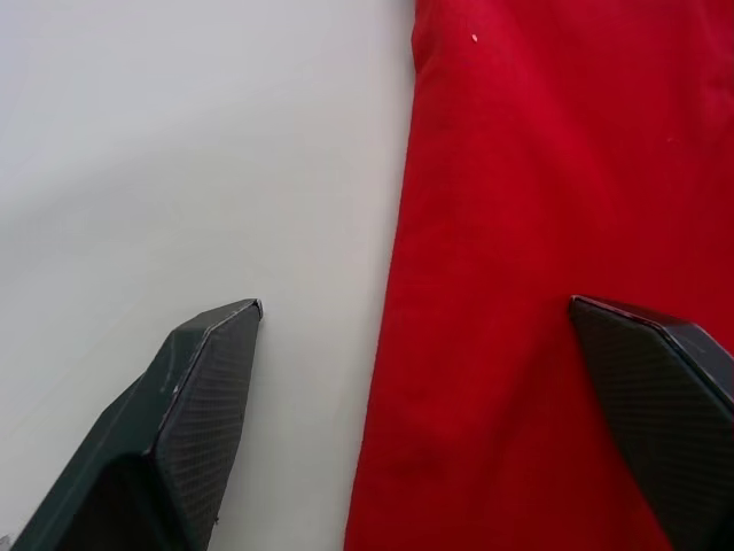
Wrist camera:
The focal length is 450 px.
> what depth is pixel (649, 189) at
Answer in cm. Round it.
11 cm
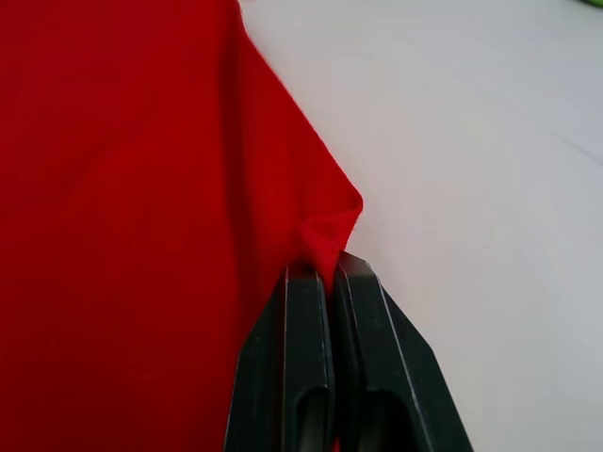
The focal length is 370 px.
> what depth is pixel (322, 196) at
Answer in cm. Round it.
12 cm
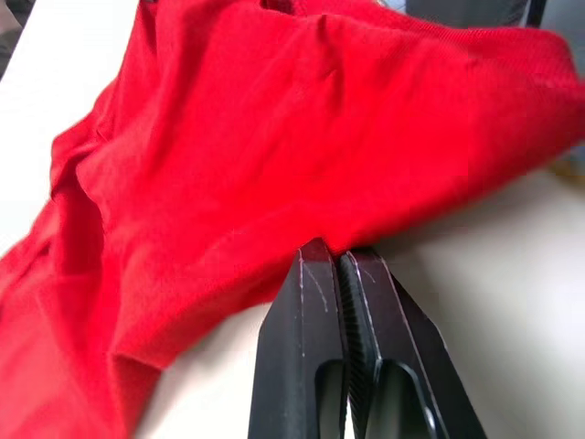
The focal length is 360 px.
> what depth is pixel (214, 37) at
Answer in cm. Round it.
13 cm
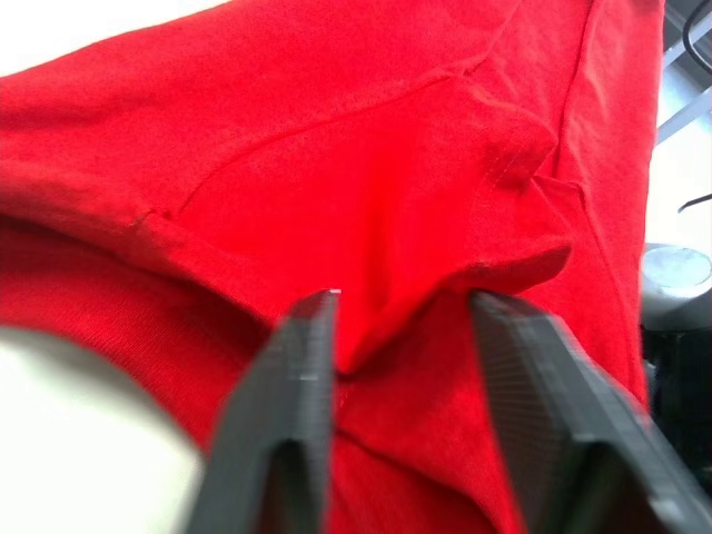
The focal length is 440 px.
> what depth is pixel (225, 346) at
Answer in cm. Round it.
10 cm
